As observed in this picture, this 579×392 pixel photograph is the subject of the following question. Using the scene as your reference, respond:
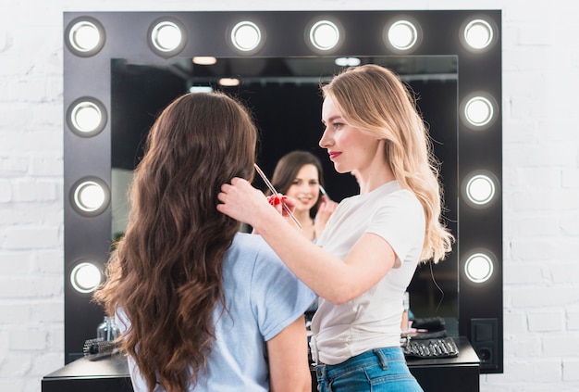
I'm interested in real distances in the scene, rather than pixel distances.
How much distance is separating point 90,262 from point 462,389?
110cm

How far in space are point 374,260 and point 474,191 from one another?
0.93 meters

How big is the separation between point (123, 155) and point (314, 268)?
1.06 metres

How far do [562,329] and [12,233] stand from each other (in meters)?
1.77

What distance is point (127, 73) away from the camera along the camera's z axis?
1.83 meters

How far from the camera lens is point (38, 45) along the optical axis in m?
1.91

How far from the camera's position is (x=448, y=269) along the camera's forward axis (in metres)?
1.85

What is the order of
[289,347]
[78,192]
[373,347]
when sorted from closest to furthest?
1. [289,347]
2. [373,347]
3. [78,192]

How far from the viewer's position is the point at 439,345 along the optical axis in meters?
1.60

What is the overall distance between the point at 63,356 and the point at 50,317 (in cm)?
13

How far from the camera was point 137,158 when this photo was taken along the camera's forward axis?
72.1 inches

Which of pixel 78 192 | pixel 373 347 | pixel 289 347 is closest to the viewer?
pixel 289 347

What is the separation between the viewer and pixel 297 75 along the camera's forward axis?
72.6 inches

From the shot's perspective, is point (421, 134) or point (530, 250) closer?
point (421, 134)

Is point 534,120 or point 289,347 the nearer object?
point 289,347

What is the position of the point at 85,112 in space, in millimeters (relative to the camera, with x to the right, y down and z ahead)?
(-608, -248, 1822)

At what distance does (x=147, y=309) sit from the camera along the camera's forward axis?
3.00ft

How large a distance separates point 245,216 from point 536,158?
53.4 inches

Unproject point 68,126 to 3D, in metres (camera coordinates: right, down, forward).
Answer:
(-0.65, -0.21, 1.81)

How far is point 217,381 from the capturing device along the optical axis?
918 millimetres

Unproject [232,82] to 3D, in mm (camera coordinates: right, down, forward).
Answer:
(-171, -339, 1839)

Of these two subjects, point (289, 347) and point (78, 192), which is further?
point (78, 192)

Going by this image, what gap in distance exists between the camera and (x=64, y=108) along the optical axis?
5.94 feet
